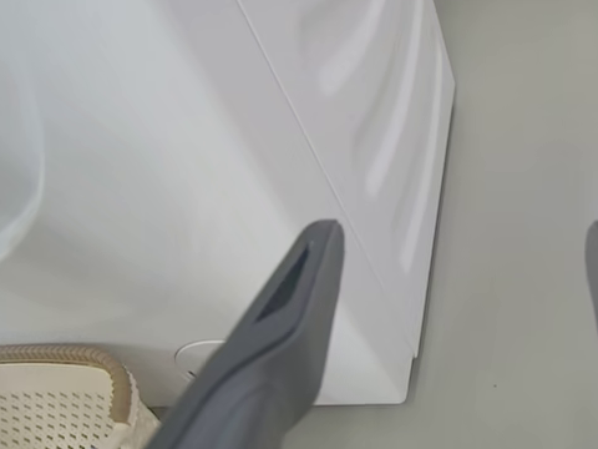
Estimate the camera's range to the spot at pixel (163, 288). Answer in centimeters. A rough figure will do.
41
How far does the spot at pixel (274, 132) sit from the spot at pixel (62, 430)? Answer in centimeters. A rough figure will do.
36
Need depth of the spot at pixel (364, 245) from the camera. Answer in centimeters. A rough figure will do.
41
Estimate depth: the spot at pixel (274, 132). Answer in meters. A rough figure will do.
0.32
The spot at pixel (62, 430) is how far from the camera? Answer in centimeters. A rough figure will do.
57
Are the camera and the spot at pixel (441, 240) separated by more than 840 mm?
No.
